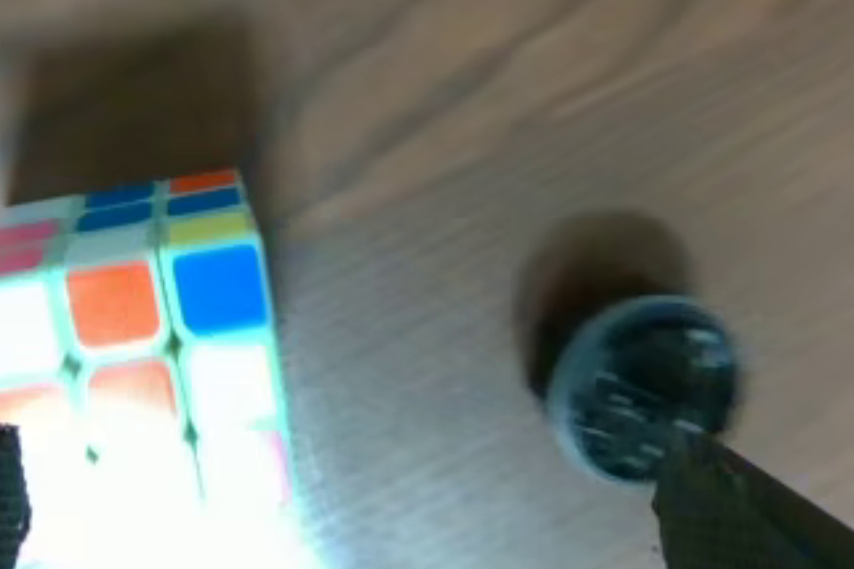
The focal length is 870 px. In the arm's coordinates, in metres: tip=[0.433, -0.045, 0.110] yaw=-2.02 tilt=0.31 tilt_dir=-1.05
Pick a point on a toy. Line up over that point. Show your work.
Toy: pixel (107, 301)
Going straight down, the gripper lands at: (269, 309)
Gap right in the picture ≈ -0.029 m
Gap up in the picture ≈ 0.003 m
Picture right, in the arm's axes = (cos(yaw), sin(yaw)) = (cos(-2.02), sin(-2.02)) = (-0.434, -0.901)
Picture up, in the arm's axes = (-sin(yaw), cos(yaw)) = (0.901, -0.434)
Move = gap right × picture right + gap up × picture up = -0.029 × (-0.434, -0.901) + 0.003 × (0.901, -0.434) = (0.015, 0.025) m
Goal = tip + move = (0.433, -0.045) + (0.015, 0.025) = (0.448, -0.020) m
Length of the move = √(0.015² + 0.025²) = 0.029 m
Lined up before the move (within 0.02 m)? 0.029 ≥ 0.02, so no
